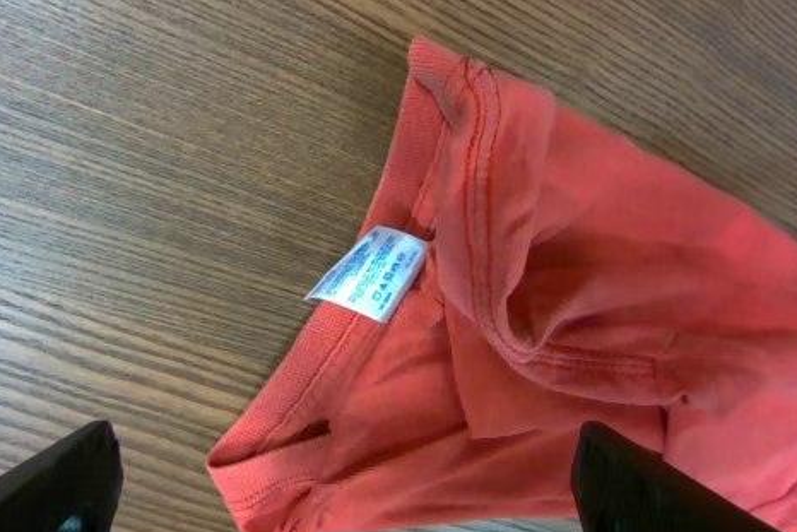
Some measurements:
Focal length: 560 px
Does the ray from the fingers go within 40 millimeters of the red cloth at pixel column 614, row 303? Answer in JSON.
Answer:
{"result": false}
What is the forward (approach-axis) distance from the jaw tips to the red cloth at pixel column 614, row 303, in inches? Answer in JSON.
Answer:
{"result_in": 4}
